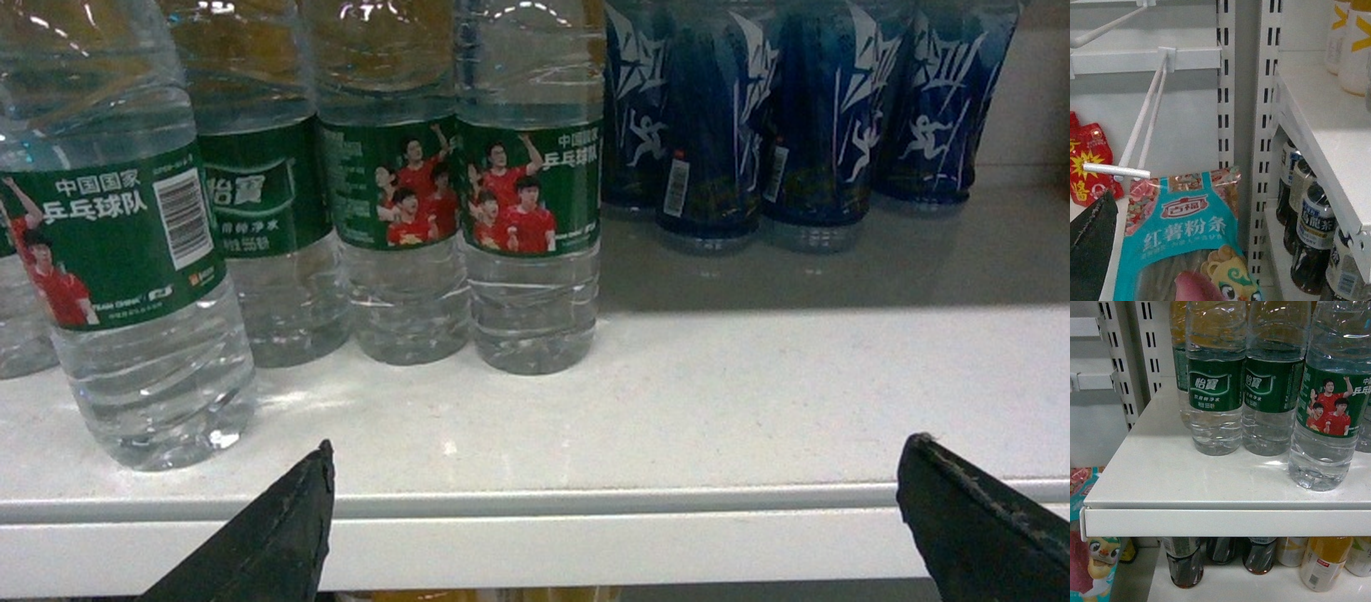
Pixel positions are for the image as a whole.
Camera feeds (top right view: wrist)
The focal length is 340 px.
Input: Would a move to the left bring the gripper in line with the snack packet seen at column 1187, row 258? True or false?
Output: True
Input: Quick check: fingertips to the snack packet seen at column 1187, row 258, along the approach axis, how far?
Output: 22.4 cm
